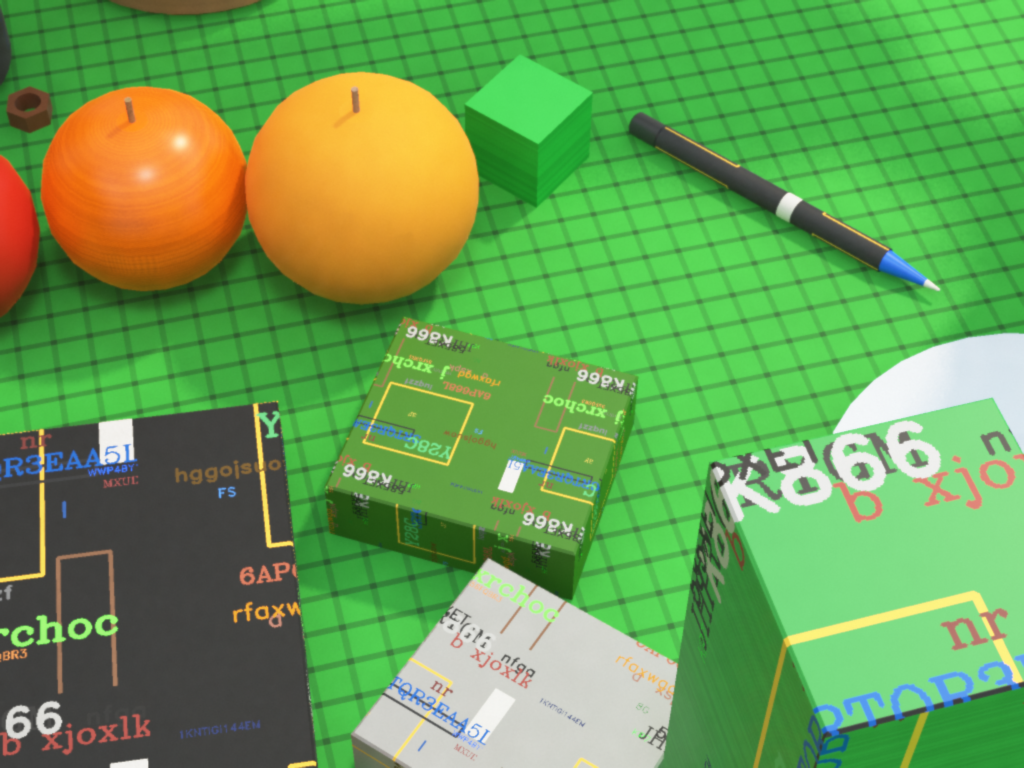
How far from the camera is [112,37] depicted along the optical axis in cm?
79.5

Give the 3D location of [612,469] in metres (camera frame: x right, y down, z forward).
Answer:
(0.034, 0.029, 0.646)

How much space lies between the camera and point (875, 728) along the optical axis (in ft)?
1.266

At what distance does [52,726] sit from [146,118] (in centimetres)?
21.8

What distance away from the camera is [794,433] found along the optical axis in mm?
672

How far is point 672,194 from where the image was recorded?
0.742 meters

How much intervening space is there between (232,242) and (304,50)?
0.431 feet

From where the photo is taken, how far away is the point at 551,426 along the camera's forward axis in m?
0.637

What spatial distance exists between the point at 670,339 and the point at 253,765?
22.9cm

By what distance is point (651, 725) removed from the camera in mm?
570

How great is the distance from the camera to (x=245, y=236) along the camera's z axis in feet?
2.385

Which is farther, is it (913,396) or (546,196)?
(546,196)

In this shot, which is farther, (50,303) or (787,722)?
(50,303)

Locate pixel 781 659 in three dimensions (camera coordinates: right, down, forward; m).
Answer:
(0.057, 0.058, 0.401)

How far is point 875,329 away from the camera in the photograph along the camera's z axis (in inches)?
27.61

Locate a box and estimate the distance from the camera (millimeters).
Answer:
[483, 455], 630 millimeters

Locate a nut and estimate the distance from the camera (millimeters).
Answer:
(26,103), 766 millimeters

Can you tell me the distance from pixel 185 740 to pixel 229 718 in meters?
0.015

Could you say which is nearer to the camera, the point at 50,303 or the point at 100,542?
the point at 100,542
